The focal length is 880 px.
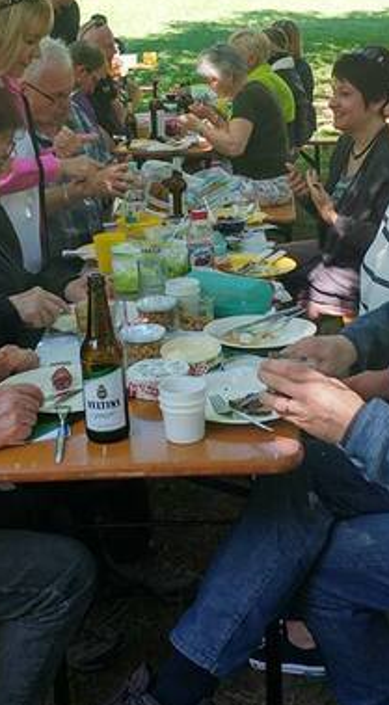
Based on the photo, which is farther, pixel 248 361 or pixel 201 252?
pixel 201 252

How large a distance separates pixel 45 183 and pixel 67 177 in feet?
0.70

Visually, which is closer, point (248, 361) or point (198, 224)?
point (248, 361)

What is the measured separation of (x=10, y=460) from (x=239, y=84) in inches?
182

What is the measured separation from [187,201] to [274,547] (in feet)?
7.92

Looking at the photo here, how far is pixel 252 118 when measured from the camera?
5.33 m

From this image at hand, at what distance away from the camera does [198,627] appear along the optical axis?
223 centimetres

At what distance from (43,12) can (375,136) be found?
153 centimetres

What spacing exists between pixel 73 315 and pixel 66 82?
1.69m

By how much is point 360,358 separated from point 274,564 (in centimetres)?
67

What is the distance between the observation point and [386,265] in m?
3.06

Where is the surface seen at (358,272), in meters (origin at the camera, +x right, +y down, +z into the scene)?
(0.71, -0.35, 3.79)

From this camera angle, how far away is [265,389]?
2.21 meters

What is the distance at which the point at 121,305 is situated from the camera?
2.85 m

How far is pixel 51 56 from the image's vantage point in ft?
12.9

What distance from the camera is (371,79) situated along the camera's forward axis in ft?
12.1

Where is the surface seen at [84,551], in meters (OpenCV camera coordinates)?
(-0.27, 0.49, 2.24)

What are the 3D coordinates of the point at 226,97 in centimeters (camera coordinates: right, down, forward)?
(23, -189, 635)

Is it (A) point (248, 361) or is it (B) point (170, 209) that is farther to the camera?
(B) point (170, 209)

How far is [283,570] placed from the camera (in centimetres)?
220

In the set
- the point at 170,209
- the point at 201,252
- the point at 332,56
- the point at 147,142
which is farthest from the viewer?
the point at 332,56

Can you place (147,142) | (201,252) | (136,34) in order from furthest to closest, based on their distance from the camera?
(136,34) → (147,142) → (201,252)

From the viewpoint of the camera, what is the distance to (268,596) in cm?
221
